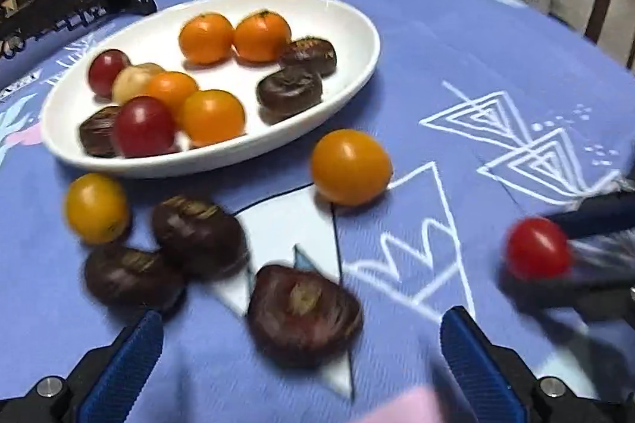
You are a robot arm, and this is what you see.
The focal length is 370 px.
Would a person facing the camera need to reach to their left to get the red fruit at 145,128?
no
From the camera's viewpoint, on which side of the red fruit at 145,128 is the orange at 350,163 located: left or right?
right
